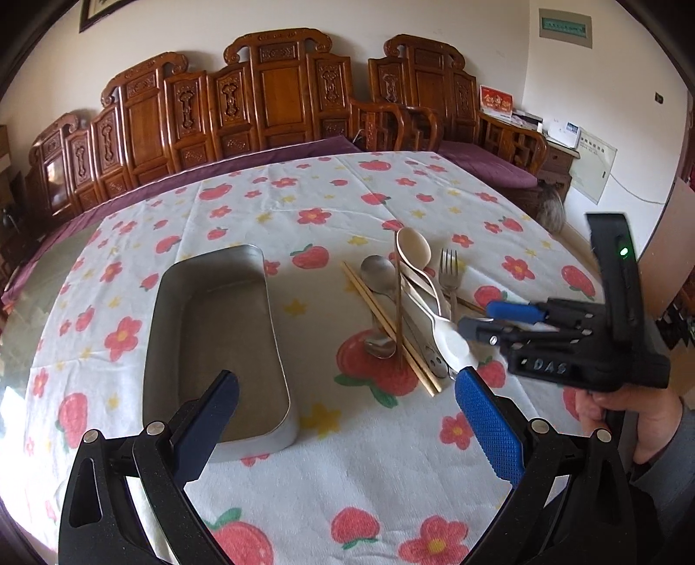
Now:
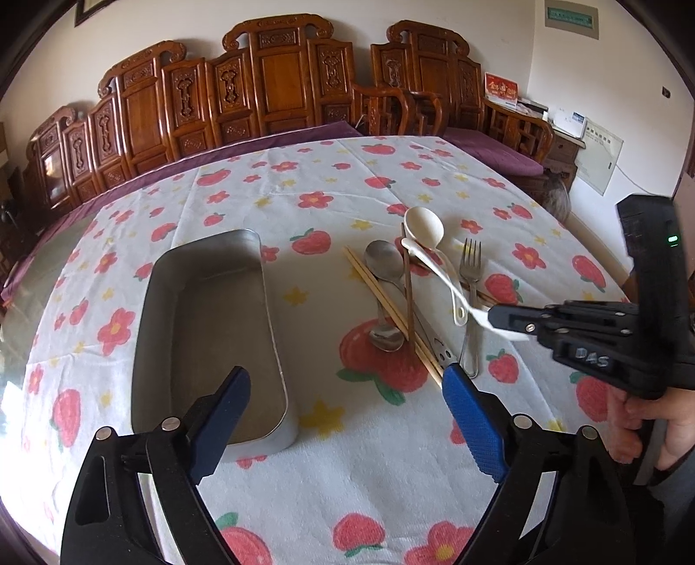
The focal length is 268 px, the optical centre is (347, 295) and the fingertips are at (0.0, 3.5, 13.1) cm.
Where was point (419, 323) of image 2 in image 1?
[411, 332]
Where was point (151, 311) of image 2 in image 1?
[160, 321]
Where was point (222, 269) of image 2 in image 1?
[227, 281]
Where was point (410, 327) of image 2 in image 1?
[399, 336]
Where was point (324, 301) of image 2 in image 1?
[322, 313]
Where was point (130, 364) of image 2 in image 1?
[139, 369]
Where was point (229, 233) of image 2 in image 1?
[233, 248]
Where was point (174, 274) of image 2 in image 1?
[181, 285]
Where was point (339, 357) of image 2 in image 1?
[337, 364]
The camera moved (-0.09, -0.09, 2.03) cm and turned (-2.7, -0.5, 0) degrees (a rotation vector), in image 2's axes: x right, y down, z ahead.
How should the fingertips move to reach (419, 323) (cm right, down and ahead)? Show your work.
Match in image 1: (411, 332)
Lens distortion: small
Without the rotation = (411, 332) rotated by (2.7, 0.5, 0) degrees = (413, 319)
Disparity in x = 413 - 419 = -6 px, too small to triangulate
Depth ≈ 24.5 cm
Right of the camera ≈ 6.8 cm
Down from the camera ≈ 2.6 cm
From the fingertips = (right, down, depth) - fingertips = (6.8, 2.6, 24.5) - (0.0, 3.5, 13.1) = (6.8, -0.9, 11.4) cm
Would closing now pinch that exact spot? no
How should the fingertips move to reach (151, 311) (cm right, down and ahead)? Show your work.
Match in image 1: (160, 321)
Lens distortion: too large to triangulate
Depth ≈ 20.1 cm
Right of the camera ≈ -18.2 cm
Down from the camera ≈ 1.5 cm
From the fingertips = (right, down, depth) - fingertips = (-18.2, 1.5, 20.1) - (0.0, 3.5, 13.1) = (-18.2, -2.0, 7.0) cm
Would closing now pinch that exact spot? no
